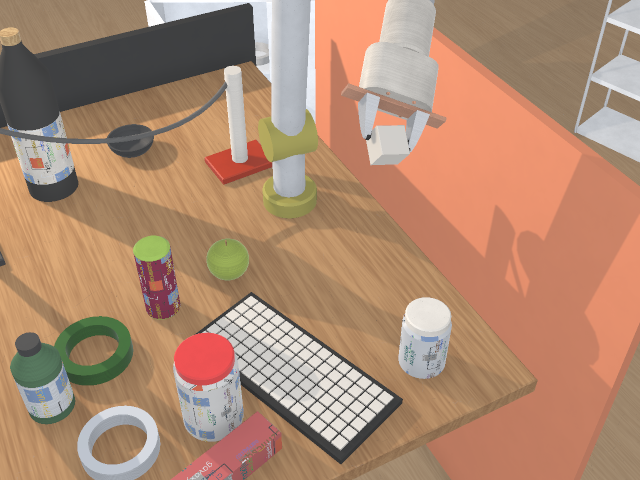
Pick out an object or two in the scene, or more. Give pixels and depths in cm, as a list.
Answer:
- bowl (130, 146): 154.0 cm
- bottle (41, 380): 102.5 cm

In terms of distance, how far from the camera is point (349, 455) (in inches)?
41.24

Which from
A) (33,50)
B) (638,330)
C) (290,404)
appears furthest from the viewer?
(33,50)

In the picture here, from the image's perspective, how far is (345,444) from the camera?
1.044 meters

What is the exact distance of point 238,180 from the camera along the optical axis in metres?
1.471

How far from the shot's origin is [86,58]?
1588mm

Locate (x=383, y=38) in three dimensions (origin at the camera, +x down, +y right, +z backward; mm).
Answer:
(-248, 78, -982)

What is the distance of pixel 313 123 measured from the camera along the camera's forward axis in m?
1.302

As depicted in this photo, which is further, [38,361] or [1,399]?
[1,399]

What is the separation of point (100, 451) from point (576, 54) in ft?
9.837

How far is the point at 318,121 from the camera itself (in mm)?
1991

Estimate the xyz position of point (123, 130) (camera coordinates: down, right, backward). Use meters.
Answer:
(-0.213, -0.381, -1.546)

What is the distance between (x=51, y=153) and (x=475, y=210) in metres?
0.759

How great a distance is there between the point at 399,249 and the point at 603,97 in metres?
2.221

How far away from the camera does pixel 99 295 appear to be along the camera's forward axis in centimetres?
126.0

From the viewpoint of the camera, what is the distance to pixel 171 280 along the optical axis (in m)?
1.180

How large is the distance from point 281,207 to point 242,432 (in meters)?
0.460

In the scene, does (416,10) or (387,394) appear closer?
(416,10)
